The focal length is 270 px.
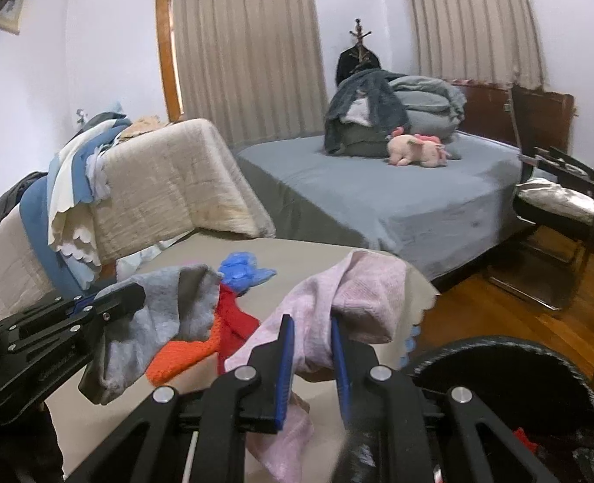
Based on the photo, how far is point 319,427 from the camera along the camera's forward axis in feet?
0.765

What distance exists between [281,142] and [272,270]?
1.800m

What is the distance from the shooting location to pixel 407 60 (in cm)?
237.7

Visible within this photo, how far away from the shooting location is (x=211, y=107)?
7.157 ft

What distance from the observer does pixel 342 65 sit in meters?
2.411

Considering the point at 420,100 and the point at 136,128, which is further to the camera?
the point at 420,100

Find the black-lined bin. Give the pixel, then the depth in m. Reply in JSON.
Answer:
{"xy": [528, 364], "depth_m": 0.220}

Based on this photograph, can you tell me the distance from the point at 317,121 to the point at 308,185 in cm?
191.0

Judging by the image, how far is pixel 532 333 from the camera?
2.337 ft

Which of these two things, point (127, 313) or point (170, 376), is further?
point (170, 376)

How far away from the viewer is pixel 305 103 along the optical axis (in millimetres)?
2516

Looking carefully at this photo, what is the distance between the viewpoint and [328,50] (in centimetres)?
234.3

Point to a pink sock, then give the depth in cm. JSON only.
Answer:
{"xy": [354, 295], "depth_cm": 11.4}

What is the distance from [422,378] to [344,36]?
126.45 inches

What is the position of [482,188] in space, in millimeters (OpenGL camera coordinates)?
(761, 236, -896)

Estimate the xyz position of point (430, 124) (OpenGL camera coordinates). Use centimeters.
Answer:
(69.1, 63.5, -118.8)

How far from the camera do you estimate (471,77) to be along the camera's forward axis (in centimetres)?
173.4

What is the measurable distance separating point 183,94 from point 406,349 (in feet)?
8.379
